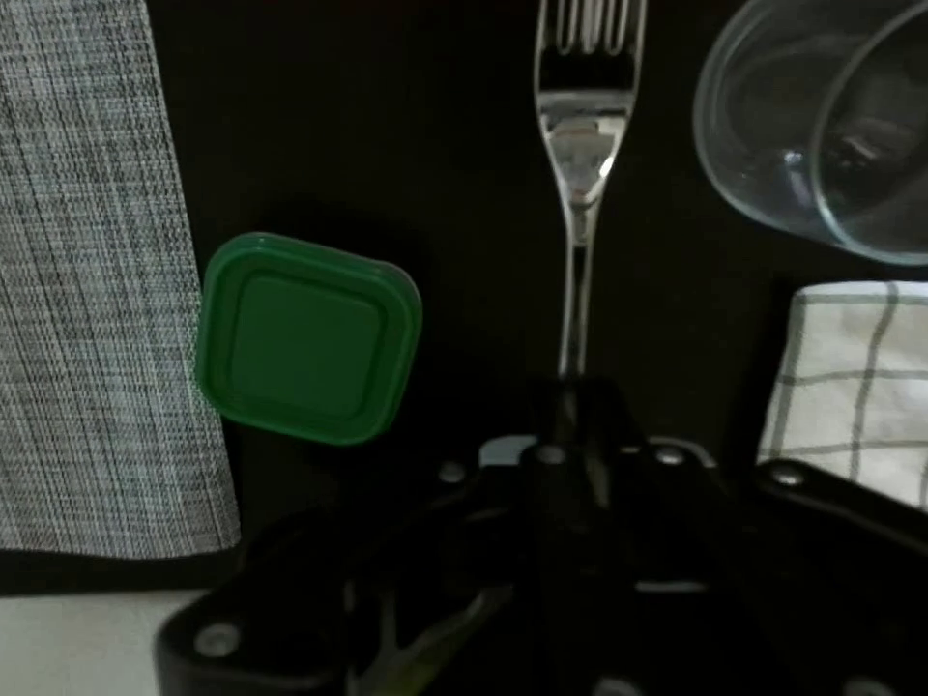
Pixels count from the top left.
Q1. Quick one: is the green container at (310, 307) closer to the lens than the fork at (590, 35), or farther?
A1. farther

Q2. I need the image direction: is the green container at (310, 307) up or down from the fork at (590, 35) in this shot?
A2. down

Q3. Quick one: in the image, is the fork at (590, 35) right of the green container at (310, 307) or left of it?
A3. right

Q4. Is the green container at (310, 307) more than 1.4 inches in width?
A4. yes

